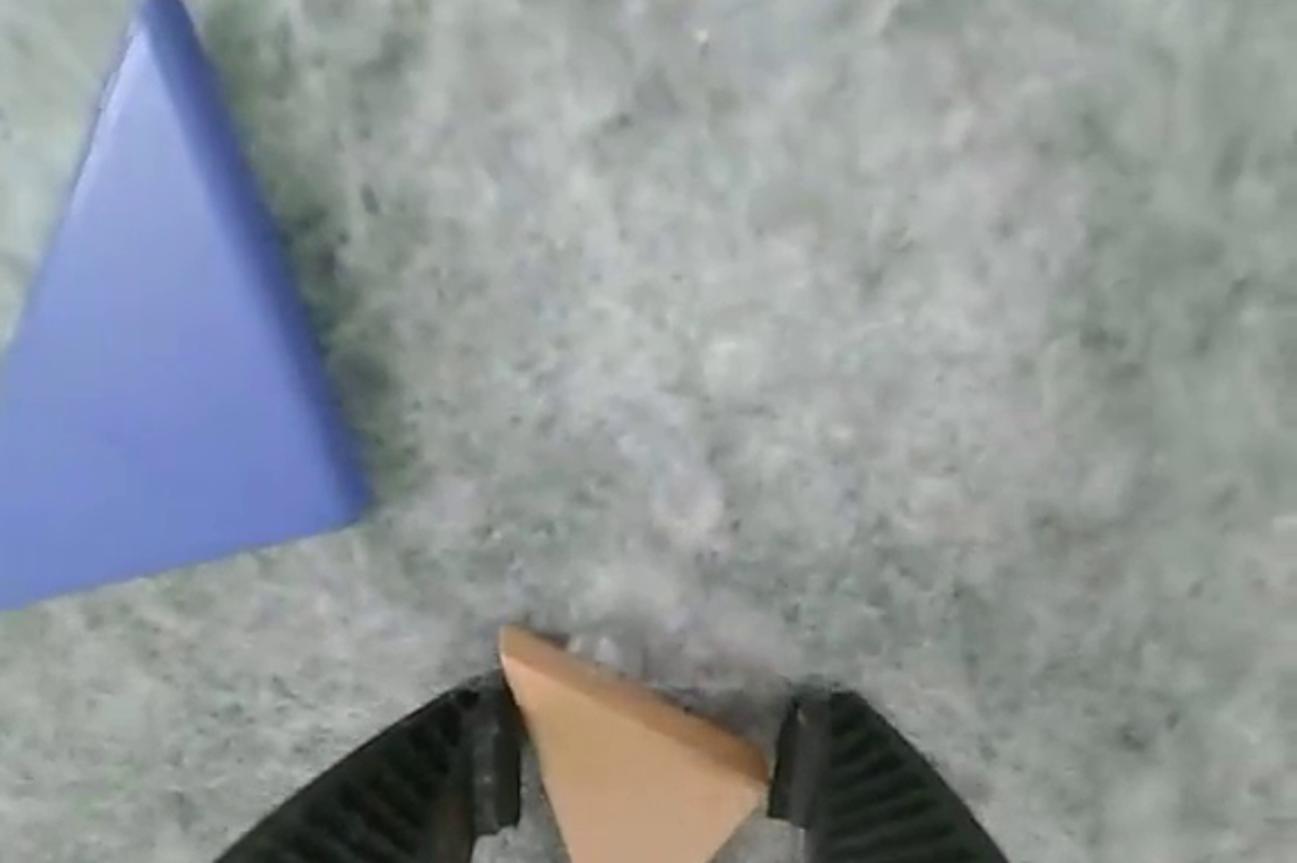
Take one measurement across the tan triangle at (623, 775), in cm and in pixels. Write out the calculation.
Real span ≈ 2.3 cm
Edges: (549, 802), (736, 736)
Span in pixels = sqrt((736 - 549)^2 + (802 - 736)^2) = 198 px
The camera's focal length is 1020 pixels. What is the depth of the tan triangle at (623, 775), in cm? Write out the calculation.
Distance from the camera = focal length * real span / span in pixels = 1020 * 2.3 / 198 = 11.8 cm
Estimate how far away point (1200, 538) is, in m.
0.112
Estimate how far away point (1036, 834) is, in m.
0.130
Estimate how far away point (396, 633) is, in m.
0.116
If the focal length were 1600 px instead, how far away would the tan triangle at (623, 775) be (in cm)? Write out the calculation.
Distance from the camera = focal length * real span / span in pixels = 1600 * 2.3 / 198 = 18.6 cm
